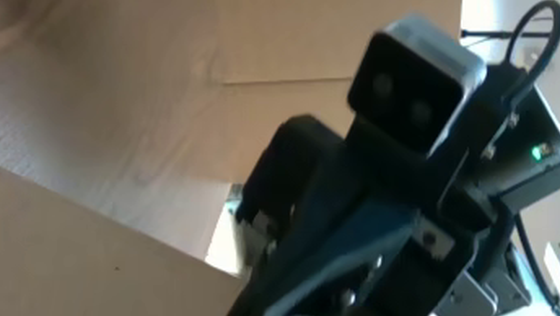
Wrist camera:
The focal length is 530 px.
the point at (x=402, y=294) or the point at (x=391, y=61) in front ... point at (x=391, y=61)
the point at (x=349, y=259) observed depth (centimetres) ... 18.4
the point at (x=433, y=144) depth (from camera) (centimetres) ... 19.6
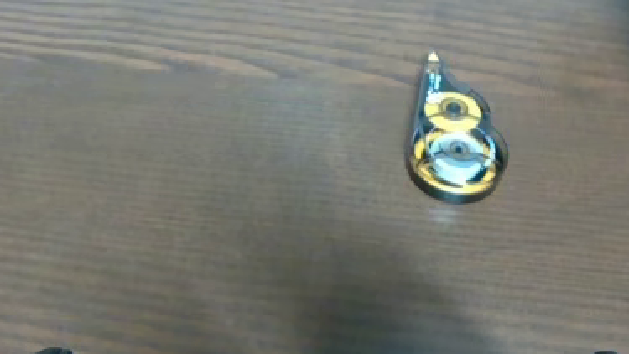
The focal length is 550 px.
the point at (x=289, y=250) or the point at (x=534, y=12) in front ... point at (x=289, y=250)
the point at (x=218, y=336) observed depth (centimetres) ... 21.3
the point at (x=319, y=24) depth (from camera) (centimetres) ... 33.5
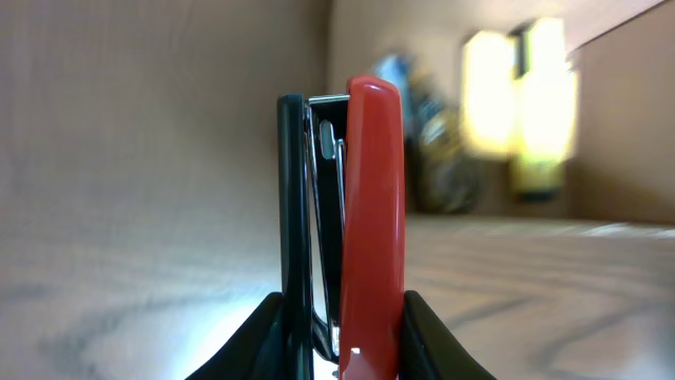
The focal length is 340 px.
the point at (x=598, y=316) or the point at (x=442, y=110) in front ... point at (x=442, y=110)
the point at (x=176, y=56) observed depth (centimetres) ... 20.6
the point at (x=624, y=261) depth (from camera) (centimetres) ... 26.1
